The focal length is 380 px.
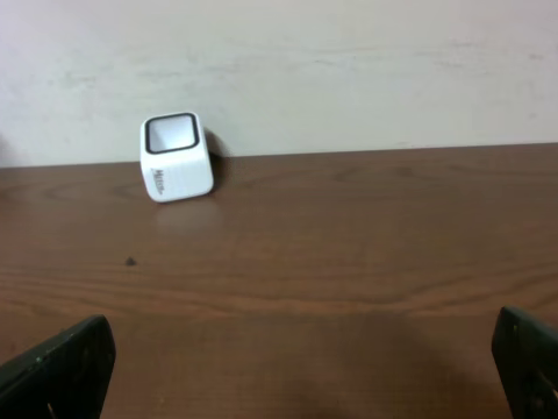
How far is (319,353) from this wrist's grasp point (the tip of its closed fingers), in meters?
0.21

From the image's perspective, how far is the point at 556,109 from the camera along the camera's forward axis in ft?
1.70

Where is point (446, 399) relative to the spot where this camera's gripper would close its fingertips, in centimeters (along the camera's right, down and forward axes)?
(10.8, 9.2, 15.0)

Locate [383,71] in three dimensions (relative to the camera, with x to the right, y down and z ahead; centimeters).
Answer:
(14.7, -19.4, 52.3)

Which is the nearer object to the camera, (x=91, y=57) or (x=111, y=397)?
(x=111, y=397)

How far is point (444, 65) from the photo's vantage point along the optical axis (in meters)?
0.51

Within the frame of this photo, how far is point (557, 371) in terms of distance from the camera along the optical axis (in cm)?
6.9

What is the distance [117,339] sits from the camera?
0.32 m

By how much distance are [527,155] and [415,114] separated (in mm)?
173

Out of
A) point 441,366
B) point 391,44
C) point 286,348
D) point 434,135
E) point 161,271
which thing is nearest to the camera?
point 441,366

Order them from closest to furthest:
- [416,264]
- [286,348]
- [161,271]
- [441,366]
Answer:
[441,366] < [286,348] < [416,264] < [161,271]

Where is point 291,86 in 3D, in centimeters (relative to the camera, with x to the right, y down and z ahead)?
(1.9, -18.0, 55.3)

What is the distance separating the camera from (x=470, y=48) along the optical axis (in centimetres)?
49.1

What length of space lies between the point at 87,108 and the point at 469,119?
0.59 meters

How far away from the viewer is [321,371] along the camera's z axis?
10.81 inches

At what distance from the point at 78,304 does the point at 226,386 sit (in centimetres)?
18.2

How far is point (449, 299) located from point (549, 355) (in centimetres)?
26.9

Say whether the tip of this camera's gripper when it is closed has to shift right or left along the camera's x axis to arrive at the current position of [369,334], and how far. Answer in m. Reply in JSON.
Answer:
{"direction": "right", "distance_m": 0.068}

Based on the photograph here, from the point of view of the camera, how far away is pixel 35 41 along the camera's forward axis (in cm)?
56.9

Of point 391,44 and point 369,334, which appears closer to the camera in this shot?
point 369,334

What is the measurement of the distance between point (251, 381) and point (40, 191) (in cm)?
49.4

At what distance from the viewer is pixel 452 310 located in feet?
1.01

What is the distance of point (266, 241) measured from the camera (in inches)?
16.56

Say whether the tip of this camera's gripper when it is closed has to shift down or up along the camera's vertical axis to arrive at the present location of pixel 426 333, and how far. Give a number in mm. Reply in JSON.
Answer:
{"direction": "down", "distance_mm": 63}

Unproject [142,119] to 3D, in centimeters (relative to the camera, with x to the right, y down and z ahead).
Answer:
(-21.7, -14.4, 61.3)

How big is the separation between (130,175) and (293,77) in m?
0.30

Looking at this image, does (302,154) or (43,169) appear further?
(43,169)
